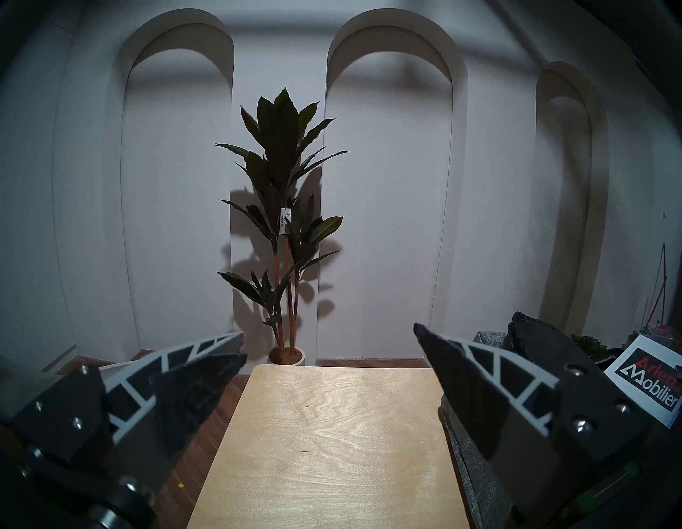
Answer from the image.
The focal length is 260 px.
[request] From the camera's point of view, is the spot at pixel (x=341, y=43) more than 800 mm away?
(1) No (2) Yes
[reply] 2
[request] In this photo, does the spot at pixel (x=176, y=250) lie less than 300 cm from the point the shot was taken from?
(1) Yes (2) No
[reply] 1
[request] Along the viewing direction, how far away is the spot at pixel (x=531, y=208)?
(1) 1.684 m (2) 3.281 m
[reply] 1
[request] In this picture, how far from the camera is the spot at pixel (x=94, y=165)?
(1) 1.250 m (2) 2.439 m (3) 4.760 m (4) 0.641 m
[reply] 1
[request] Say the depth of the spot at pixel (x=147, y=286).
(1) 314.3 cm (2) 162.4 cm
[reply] 2
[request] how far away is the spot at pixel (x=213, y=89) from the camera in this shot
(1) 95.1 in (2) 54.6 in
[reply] 2
